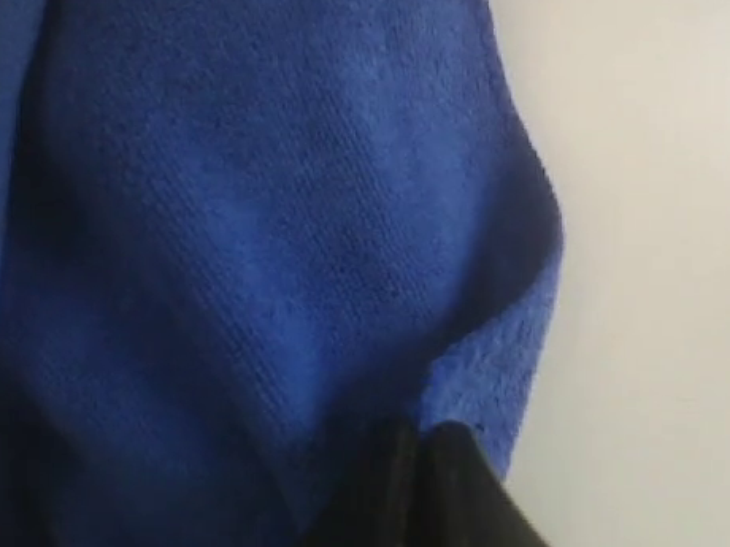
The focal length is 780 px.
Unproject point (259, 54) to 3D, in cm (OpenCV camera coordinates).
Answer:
(-1.7, -3.6, 13.1)

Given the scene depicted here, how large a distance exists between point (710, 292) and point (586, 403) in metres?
0.04

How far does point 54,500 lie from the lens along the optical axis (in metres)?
0.14

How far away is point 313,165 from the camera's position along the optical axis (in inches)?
5.26

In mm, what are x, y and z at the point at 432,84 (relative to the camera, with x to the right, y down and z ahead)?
(12, -34, 142)

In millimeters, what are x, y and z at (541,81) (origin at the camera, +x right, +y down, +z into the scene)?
(41, -44, 178)

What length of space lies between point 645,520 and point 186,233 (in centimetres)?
13.0

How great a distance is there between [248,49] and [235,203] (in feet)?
0.08

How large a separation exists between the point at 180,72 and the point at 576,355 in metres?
0.11

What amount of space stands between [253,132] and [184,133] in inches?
0.43

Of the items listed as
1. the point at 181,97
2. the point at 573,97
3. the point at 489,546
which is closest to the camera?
the point at 489,546

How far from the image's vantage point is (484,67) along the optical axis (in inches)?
5.87

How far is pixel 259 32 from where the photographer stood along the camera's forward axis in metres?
0.13

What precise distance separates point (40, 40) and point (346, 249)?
5.8 centimetres

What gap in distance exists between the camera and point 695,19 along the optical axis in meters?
0.18

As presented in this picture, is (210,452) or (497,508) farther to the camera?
(210,452)

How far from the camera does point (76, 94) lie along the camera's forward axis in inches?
4.93

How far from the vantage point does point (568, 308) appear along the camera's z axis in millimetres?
181

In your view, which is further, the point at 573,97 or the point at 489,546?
the point at 573,97

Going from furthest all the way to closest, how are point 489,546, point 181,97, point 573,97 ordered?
point 573,97, point 181,97, point 489,546

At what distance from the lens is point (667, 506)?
0.18 metres

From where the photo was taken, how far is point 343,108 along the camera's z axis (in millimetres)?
133

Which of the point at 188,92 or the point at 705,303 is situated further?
the point at 705,303
